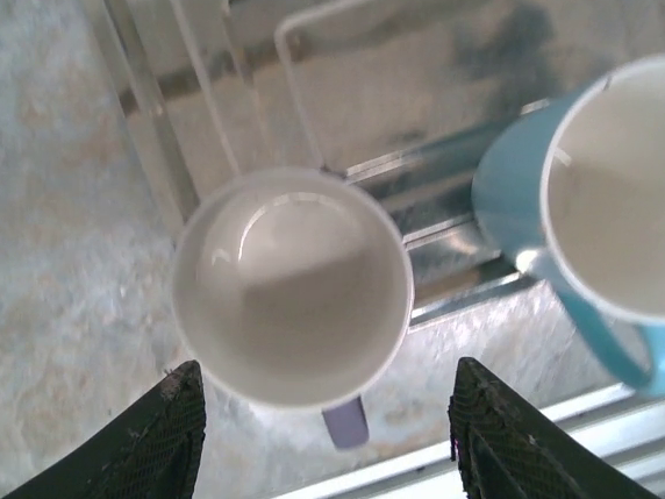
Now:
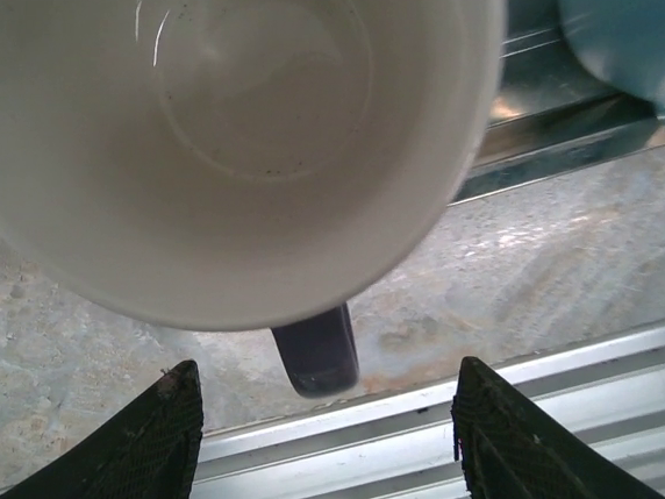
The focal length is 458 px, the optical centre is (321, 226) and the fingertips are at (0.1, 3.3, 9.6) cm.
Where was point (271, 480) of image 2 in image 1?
out of view
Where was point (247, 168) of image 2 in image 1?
[293, 310]
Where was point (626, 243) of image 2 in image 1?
[541, 342]
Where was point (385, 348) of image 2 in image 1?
[388, 423]
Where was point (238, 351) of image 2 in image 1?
[289, 430]
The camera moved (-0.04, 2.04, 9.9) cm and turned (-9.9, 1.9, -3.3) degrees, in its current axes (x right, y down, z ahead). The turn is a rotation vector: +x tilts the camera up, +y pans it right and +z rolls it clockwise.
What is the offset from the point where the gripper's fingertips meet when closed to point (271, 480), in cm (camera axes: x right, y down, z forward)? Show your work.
Match in image 1: out of view, so can't triangulate
Depth by eye ≈ 18.5 cm
Right of the camera ≈ -2.1 cm
Down from the camera ≈ 10.4 cm
From the fingertips = (right, down, depth) - fingertips = (-2.1, 10.4, 18.5) - (0.1, 3.3, 9.6) = (-2.2, 7.1, 8.9) cm
Between the fingers? no
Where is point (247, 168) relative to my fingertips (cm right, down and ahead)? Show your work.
Match in image 1: (293, 310)
Lens distortion: small
Without the rotation = (293, 310) rotated by (9.9, -1.9, 3.3) degrees = (276, 228)
Disparity in y = 228 - 168 = 60 px
Pixels from centre = 228 - 226 = 2 px
Depth = (focal length · move down - pixels from centre · move ahead) / disparity = (458 · 2.04 - 2 · 9.9) / 60 = (934.32 - 19.8) / 60 = 914.52 / 60 = 15.2 cm
Right of the camera = (x - centre x) · depth / focal length = (247 - 321) · 15.2 / 458 = -2.5 cm
Down from the camera = (y - centre y) · depth / focal length = (168 - 226) · 15.2 / 458 = -1.9 cm
From the fingertips = (right, down, depth) - fingertips = (-2.5, -1.9, 15.2) - (0.1, 3.3, 9.6) = (-2.6, -5.2, 5.6) cm
Between the fingers? no
